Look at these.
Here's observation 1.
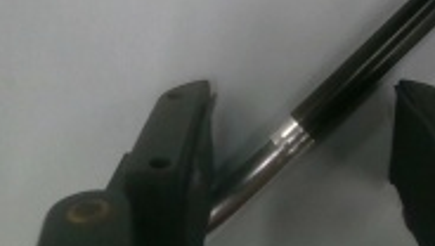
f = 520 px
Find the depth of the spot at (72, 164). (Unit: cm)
11.2
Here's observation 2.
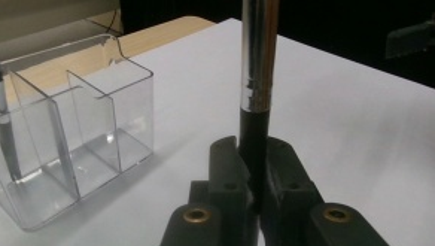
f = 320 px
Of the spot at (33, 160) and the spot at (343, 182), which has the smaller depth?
spot at (33, 160)
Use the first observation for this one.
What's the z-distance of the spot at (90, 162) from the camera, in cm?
11.2
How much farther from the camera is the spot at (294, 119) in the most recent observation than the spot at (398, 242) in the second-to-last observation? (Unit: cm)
27.4
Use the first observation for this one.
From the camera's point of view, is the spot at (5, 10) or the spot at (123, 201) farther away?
spot at (5, 10)
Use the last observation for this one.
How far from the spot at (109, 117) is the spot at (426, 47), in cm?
29.7
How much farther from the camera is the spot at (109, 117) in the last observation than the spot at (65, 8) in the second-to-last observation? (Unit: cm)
13.4
